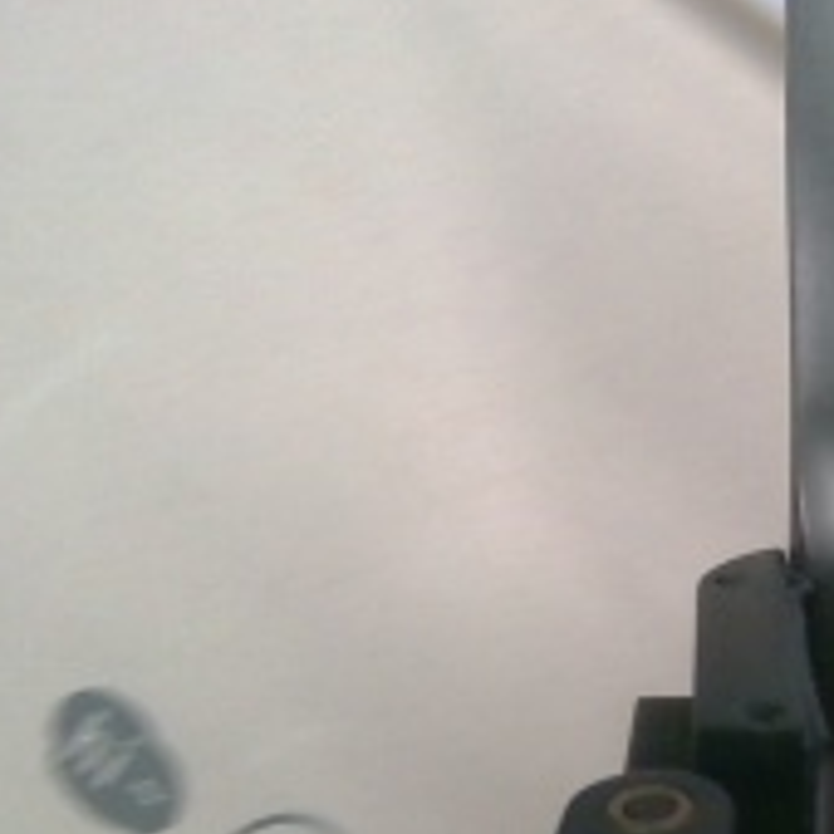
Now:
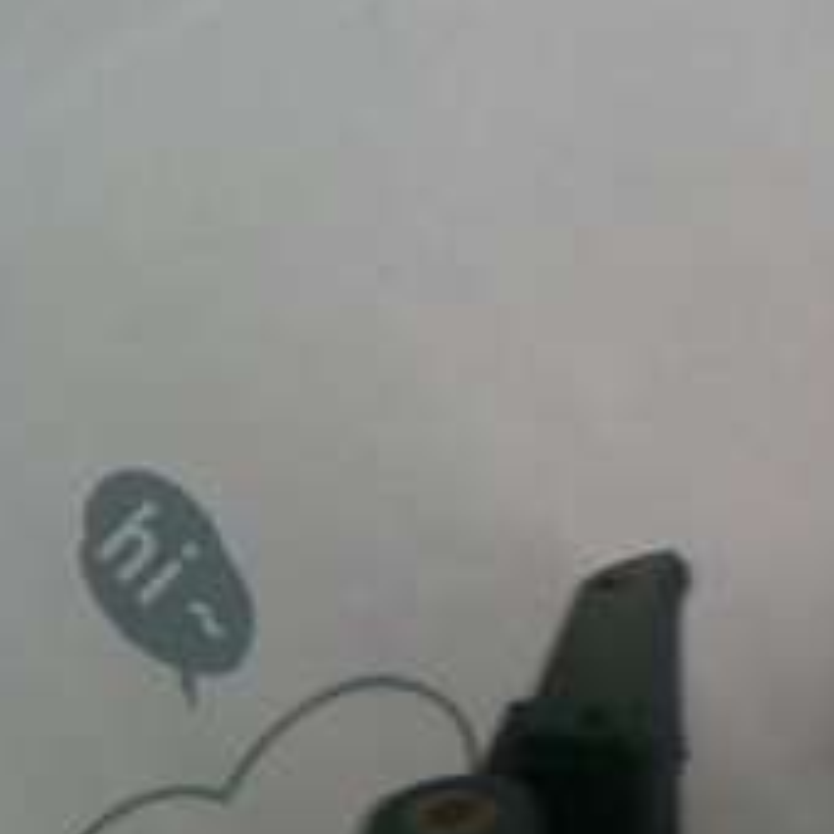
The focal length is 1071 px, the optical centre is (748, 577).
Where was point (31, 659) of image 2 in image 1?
out of view
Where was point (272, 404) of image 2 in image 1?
[181, 624]
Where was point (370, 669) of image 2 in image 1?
[272, 810]
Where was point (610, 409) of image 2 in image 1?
[425, 592]
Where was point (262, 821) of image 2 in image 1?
out of view
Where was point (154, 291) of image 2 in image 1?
[88, 553]
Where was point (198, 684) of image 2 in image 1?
out of view
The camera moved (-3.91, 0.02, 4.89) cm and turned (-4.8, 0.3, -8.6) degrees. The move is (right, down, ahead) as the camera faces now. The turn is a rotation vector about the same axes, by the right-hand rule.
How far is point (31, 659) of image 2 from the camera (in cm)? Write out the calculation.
In image 1: out of view, so can't triangulate
Depth ~ 14.2 cm
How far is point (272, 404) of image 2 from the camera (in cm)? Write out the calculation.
In image 1: (181, 624)
Lens distortion: small
Corrected for the turn = (181, 624) rotated by (4.8, -0.3, 8.6) degrees = (178, 448)
Disparity in x = 178 - 272 = -94 px
Pixels from centre = 178 - 748 = -570 px
Depth = (focal length * move right - pixels from centre * move ahead) / disparity = (1071 * (-3.91) - (-570) * 4.89) / (-94) = (-4187.61 - (-2787.3)) / (-94) = -1400.31 / (-94) = 14.9 cm
